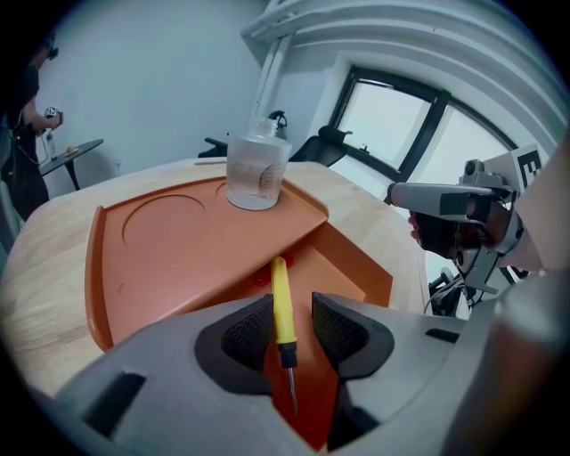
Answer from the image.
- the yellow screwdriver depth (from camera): 11.5 centimetres.
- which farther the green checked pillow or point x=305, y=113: No green checked pillow in view.
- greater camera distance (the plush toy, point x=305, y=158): Not in view.
